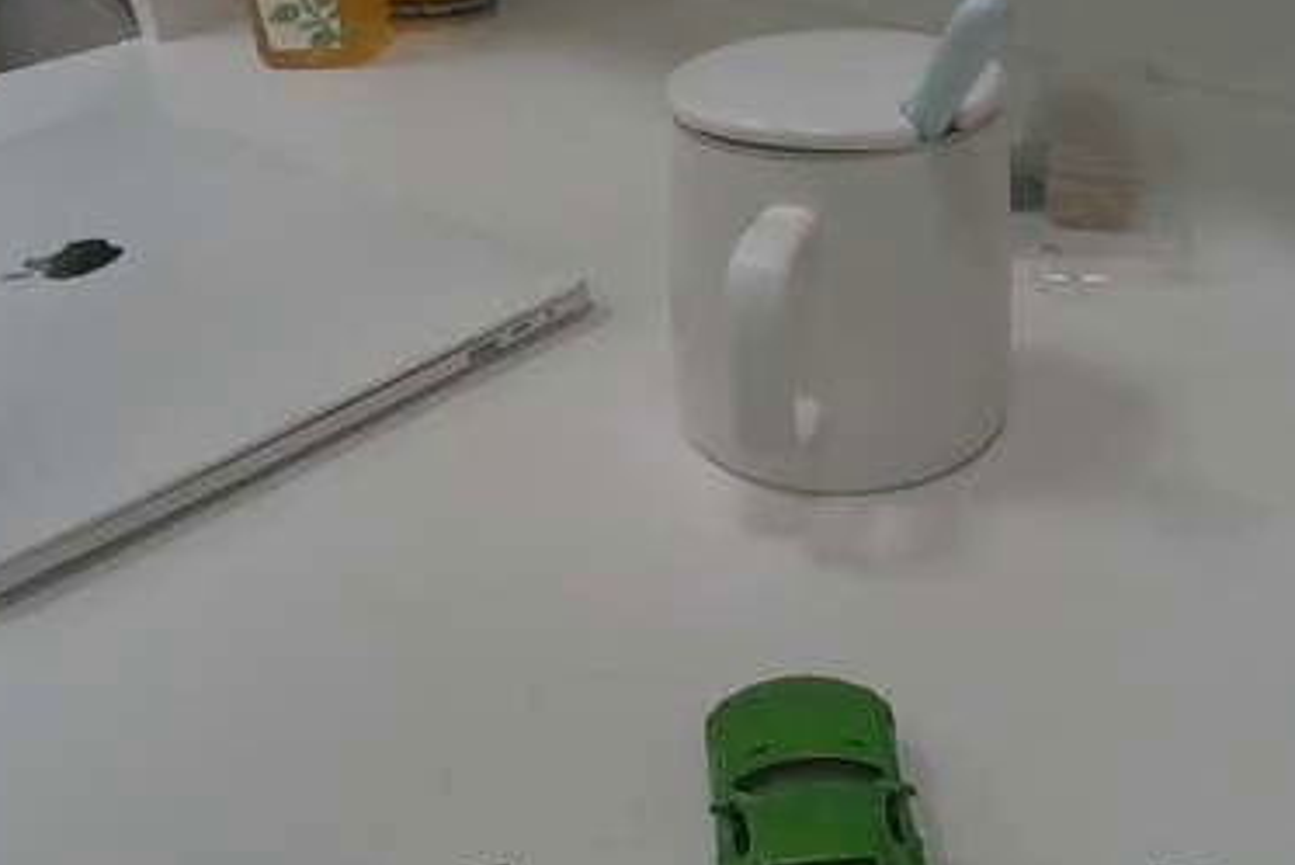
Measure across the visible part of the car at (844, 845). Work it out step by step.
Real span ≈ 3.6 cm
Opposite edges: (716, 850), (921, 843)
Span in the image = √((921 − 716)² + (850 − 843)²) = 205 px
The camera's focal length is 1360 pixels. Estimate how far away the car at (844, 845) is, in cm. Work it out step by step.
Depth = focal length × real span / span in the image = 1360 × 3.6 / 205 = 23.9 cm
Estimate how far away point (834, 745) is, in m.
0.26
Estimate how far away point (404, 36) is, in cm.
71.8
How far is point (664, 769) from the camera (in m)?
0.28
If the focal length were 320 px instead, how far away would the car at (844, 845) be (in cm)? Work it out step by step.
Depth = focal length × real span / span in the image = 320 × 3.6 / 205 = 5.6 cm
